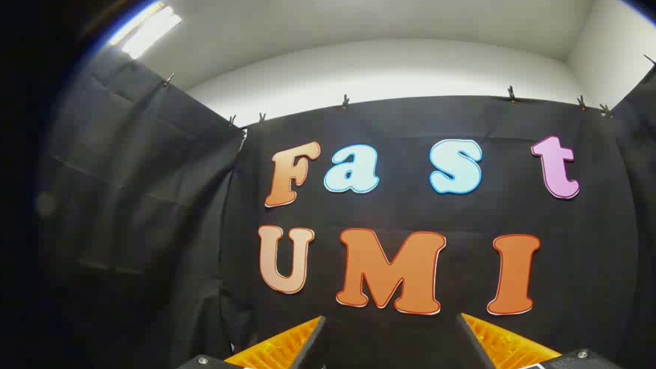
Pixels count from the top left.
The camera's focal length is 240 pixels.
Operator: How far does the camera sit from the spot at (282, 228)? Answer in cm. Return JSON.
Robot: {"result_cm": 100.3}
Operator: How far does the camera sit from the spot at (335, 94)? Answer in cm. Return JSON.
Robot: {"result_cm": 142.5}
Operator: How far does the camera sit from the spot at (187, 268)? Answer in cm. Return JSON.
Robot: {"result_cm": 96.7}
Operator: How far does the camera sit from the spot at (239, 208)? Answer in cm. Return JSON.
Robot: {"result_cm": 120.3}
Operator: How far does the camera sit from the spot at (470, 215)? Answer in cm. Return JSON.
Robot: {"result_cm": 64.6}
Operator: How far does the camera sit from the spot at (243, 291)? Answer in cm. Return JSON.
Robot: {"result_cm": 101.8}
